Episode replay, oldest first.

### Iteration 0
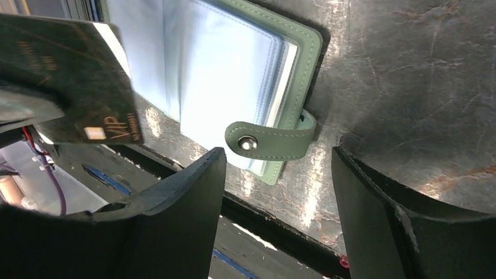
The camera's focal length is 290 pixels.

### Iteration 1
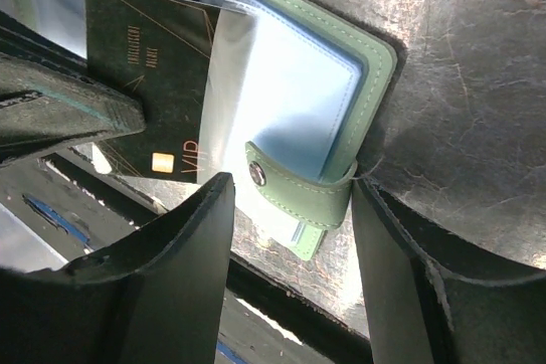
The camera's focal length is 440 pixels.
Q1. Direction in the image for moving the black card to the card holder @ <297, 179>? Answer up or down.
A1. down

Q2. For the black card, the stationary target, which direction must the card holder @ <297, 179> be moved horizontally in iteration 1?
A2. left

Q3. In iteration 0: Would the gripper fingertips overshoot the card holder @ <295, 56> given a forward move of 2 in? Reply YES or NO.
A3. YES.

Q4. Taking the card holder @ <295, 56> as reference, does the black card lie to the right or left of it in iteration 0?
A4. left

